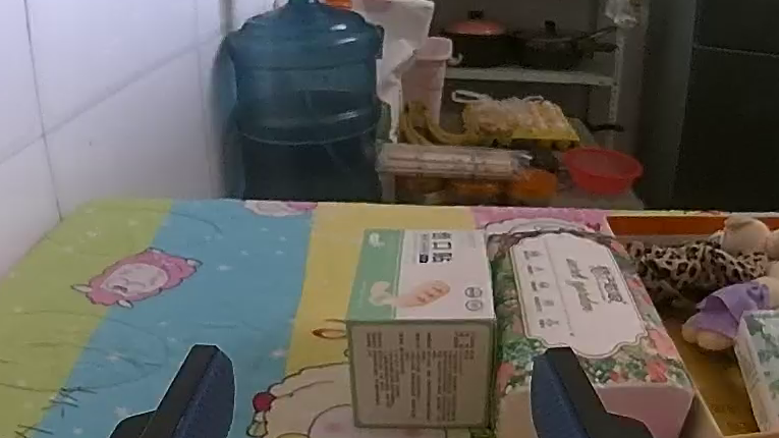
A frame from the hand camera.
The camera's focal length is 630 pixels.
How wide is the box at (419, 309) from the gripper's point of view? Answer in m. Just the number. 0.063
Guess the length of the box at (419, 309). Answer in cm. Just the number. 9.9
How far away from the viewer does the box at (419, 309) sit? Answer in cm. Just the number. 26.8
